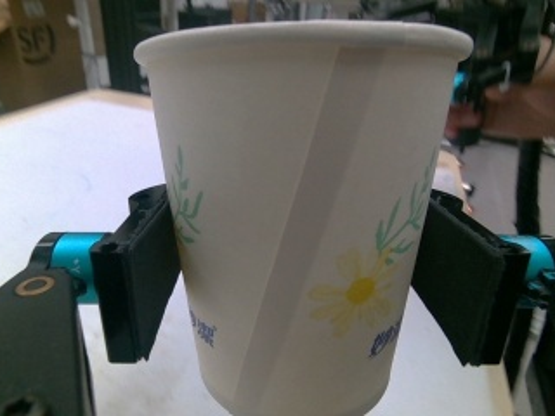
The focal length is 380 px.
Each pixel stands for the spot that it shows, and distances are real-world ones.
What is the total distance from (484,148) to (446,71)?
2639 mm

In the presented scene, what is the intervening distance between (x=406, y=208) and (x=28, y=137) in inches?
17.67

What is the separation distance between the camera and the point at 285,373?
0.229ft

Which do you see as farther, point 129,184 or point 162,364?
point 129,184

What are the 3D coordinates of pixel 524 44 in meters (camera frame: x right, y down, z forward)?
(0.131, -0.087, 0.206)

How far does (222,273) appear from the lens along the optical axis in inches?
2.58

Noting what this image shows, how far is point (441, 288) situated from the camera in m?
0.08

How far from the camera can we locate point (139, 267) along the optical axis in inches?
2.48

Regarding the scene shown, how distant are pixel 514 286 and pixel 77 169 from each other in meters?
0.36

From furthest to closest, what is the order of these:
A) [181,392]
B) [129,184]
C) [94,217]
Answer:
[129,184]
[94,217]
[181,392]

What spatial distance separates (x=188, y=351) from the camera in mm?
187

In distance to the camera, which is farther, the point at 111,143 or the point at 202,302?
the point at 111,143

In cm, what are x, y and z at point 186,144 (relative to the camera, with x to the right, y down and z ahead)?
(-1.5, -1.1, 6.3)

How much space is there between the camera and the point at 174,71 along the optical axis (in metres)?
0.06

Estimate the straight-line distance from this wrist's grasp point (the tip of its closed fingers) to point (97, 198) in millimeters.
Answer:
243

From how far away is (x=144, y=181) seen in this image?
33.4cm

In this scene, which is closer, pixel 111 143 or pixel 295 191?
pixel 295 191

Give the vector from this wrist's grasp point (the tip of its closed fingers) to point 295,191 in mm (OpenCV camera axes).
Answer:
(-1, -8, -57)

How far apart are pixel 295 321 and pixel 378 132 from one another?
0.03 meters

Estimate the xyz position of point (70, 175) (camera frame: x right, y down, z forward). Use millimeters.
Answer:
(-189, -29, 330)

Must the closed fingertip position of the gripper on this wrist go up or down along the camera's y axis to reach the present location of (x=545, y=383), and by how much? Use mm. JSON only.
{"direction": "down", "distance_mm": 21}

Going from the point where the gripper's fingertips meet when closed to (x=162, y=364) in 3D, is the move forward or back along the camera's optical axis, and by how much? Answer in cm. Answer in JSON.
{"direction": "forward", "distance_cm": 6.6}

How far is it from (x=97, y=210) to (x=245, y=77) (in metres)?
0.27

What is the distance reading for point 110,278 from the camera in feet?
0.20

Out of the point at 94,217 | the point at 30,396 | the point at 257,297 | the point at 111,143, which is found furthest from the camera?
the point at 111,143

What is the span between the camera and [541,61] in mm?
253

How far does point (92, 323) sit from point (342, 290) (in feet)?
0.57
